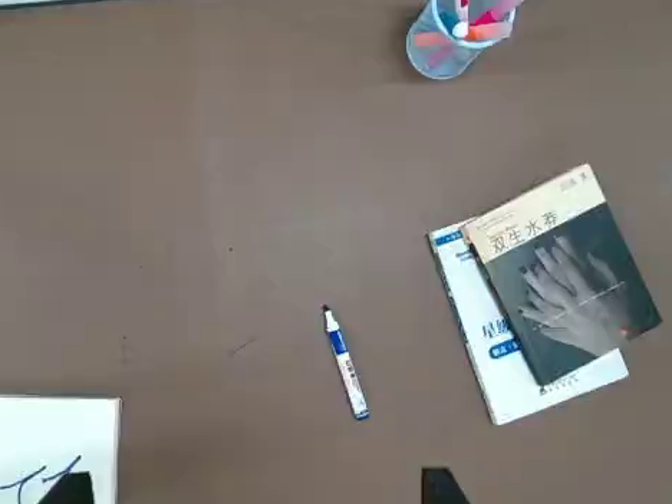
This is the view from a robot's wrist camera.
<question>Check whether the distance from the camera to the spot at [398, 56] is below 10 inches. Answer yes or no.</question>
<answer>no</answer>
<question>Let me know the depth of the spot at [552, 494]. Use inches.</question>
<answer>Roughly 26.1 inches.</answer>
<question>Is the spot at [178, 395] less than 10 inches out from the lens? Answer yes or no.</question>
<answer>no</answer>
<question>How much is the distance from the spot at [398, 56] to the spot at [46, 213] (inches)?</question>
<answer>I get 17.7 inches.</answer>
